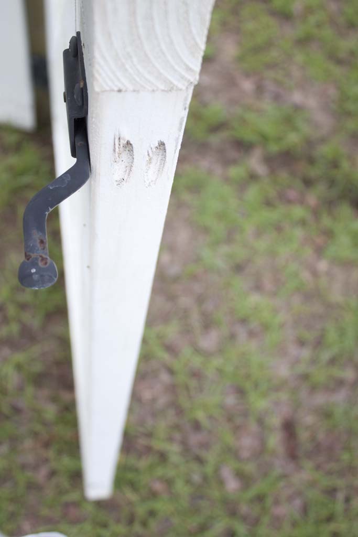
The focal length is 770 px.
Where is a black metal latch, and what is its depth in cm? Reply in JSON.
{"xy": [65, 182], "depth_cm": 38.7}
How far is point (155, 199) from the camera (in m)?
0.418
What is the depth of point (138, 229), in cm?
44.0
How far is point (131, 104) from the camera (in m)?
0.361
